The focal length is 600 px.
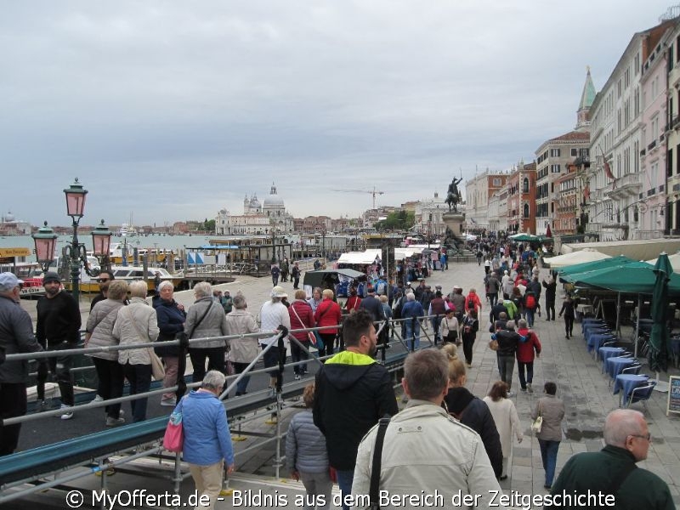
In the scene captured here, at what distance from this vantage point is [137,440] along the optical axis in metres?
5.74

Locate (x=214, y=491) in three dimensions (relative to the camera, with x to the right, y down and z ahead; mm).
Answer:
(-1053, 1988, 5078)

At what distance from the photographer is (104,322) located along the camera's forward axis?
644 centimetres

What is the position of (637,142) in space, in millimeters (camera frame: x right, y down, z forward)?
(18182, -6893, 37000)

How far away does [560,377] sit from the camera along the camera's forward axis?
12641 mm

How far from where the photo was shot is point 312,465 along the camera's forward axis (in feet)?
15.3

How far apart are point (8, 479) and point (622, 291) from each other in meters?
11.3

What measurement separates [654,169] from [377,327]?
28092 millimetres

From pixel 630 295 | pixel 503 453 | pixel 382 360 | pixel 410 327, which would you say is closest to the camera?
pixel 503 453

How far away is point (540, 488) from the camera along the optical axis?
6867mm

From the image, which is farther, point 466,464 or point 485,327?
point 485,327

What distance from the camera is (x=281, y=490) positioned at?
629cm

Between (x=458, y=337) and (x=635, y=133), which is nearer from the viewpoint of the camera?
(x=458, y=337)

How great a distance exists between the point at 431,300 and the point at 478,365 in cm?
361

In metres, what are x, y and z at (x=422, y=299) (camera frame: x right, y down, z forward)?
(2.74, 1.49, 20.20)

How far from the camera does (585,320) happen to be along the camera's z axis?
1670cm

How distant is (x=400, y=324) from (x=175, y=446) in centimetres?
1177

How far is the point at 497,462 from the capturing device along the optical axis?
4.46 meters

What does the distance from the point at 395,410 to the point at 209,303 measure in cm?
361

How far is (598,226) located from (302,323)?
4589 cm

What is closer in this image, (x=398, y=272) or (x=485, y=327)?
(x=485, y=327)

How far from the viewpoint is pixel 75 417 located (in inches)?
255

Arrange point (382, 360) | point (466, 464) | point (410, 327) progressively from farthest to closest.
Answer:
point (410, 327)
point (382, 360)
point (466, 464)
